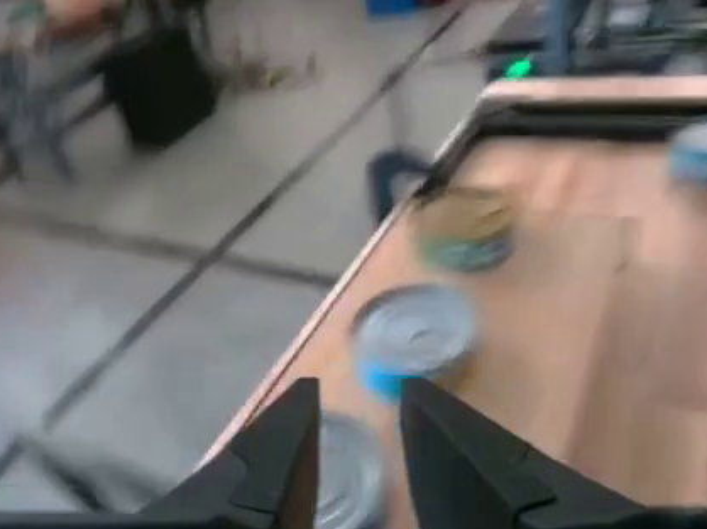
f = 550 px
[request] Suppose two grippers wait at opposite side edges of the image. Which one, left or right, has the longer reach to the tin at (465, 218)?
[reply] Left
[request] With col = 1 - int(2 * x / width), which index would the tin at (465, 218) get, column 1 or column 0?
[reply] Column 0
